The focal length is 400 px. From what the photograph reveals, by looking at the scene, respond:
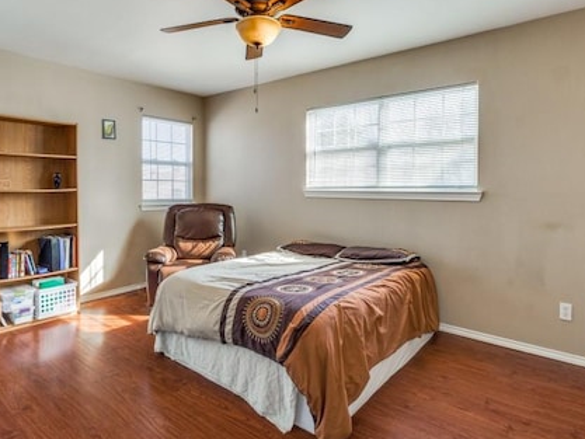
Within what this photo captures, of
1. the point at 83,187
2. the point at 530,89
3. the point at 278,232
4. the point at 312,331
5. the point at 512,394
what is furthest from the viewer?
the point at 278,232

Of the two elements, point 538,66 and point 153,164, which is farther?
point 153,164

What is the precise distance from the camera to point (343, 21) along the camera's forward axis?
118 inches

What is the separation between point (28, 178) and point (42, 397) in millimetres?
2249

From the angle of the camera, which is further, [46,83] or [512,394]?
[46,83]

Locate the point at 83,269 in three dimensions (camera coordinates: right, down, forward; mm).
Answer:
(-2282, 545, 4120)

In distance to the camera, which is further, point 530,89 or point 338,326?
point 530,89

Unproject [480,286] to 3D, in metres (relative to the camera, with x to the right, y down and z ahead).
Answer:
(1.53, 0.54, 3.56)

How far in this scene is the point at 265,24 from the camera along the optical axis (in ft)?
6.72

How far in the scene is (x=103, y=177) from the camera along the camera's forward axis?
4256 millimetres

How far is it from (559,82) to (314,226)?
8.09 ft

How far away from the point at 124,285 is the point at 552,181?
4324mm

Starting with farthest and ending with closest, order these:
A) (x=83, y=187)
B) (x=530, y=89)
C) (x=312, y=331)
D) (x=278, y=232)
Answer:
1. (x=278, y=232)
2. (x=83, y=187)
3. (x=530, y=89)
4. (x=312, y=331)

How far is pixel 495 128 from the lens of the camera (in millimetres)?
3378

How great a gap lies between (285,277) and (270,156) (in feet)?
7.14

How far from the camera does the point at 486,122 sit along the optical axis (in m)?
3.41

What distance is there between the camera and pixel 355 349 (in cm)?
230

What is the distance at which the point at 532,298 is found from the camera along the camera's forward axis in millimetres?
3351

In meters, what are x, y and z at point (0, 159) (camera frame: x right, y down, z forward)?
(-2.77, -0.57, 3.40)

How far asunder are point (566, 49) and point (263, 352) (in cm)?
305

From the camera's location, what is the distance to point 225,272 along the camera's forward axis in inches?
118

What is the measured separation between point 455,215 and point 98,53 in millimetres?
3602

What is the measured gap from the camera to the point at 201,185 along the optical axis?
17.9 ft
